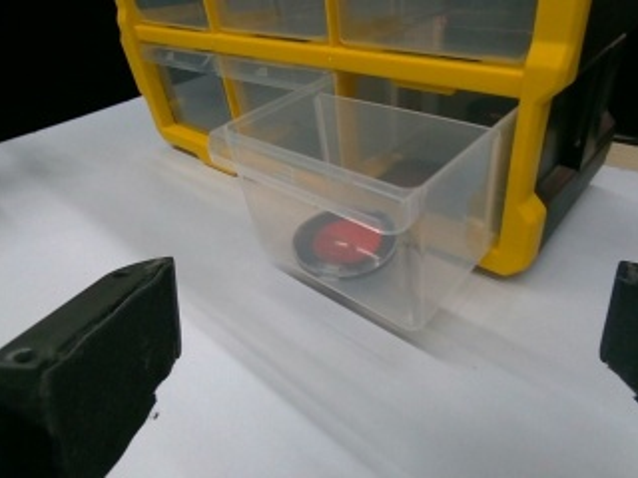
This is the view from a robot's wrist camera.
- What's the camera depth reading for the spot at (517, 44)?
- 0.186 m from the camera.
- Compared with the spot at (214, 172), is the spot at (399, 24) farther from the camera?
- no
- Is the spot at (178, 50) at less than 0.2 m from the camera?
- no
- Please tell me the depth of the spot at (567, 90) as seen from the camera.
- 0.202 m, roughly.
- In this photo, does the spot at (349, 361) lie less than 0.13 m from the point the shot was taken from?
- no
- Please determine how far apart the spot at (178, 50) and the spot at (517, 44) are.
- roughly 0.287 m
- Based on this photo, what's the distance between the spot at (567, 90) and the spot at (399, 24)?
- ~0.090 m
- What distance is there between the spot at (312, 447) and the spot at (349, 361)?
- Roughly 0.046 m in a straight line.
